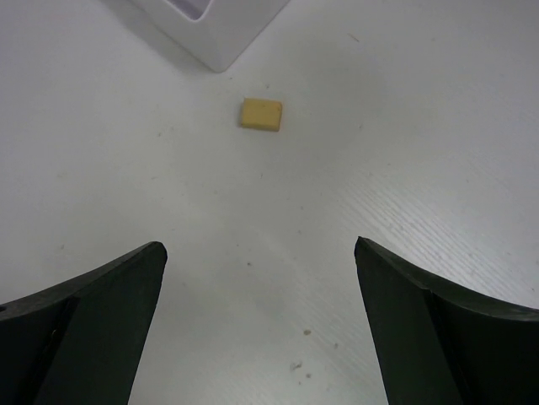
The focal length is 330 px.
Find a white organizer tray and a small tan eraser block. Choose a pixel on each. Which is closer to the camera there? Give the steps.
White organizer tray: pixel (214, 29), depth ≈ 24.1 cm
Small tan eraser block: pixel (261, 114), depth ≈ 27.7 cm
Compare the depths: 24.1 < 27.7
Closer: white organizer tray
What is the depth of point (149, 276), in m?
0.130
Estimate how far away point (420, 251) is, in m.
0.264
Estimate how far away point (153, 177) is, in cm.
28.7
